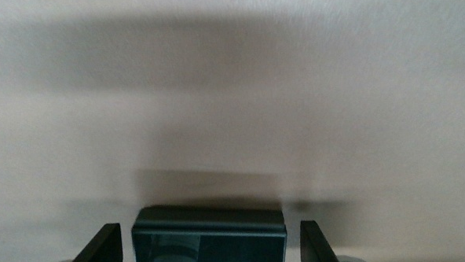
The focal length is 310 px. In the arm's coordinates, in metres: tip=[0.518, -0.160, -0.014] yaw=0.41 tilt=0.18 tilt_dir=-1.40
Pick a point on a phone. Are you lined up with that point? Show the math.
Phone: pixel (209, 253)
Where the gripper would land: (211, 227)
Offset right in the picture ≈ 0.002 m
Offset up in the picture ≈ 0.006 m (measured in the arm's xy plane; from this camera angle, the point appears below the landing spot)
Picture right, in the arm's axes = (cos(yaw), sin(yaw)) = (cos(0.41), sin(0.41)) = (0.917, 0.399)
Picture up, in the arm's axes = (-sin(yaw), cos(yaw)) = (-0.399, 0.917)
Move = offset right × picture right + offset up × picture up = 0.002 × (0.917, 0.399) + 0.006 × (-0.399, 0.917) = (-0.001, 0.006) m
Goal = tip + move = (0.518, -0.160) + (-0.001, 0.006) = (0.517, -0.154) m
Distance to move = √((-0.001)² + 0.006²) = 0.006 m
Lined up (within 0.02 m)? 0.006 < 0.02, so yes
